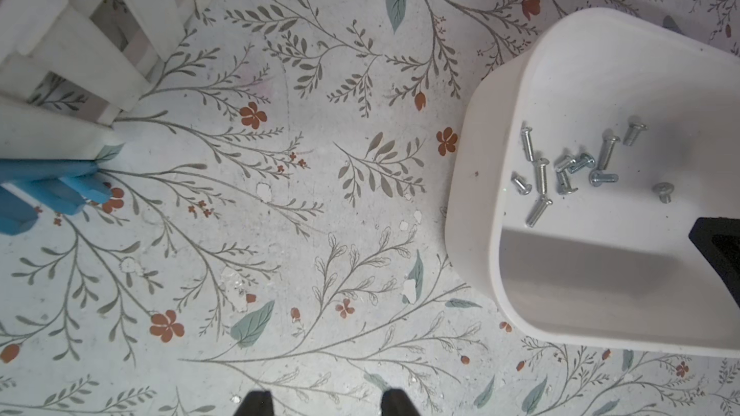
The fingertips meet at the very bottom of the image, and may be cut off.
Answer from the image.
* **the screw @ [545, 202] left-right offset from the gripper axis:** 0.150 m to the right
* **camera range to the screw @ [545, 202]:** 0.244 m
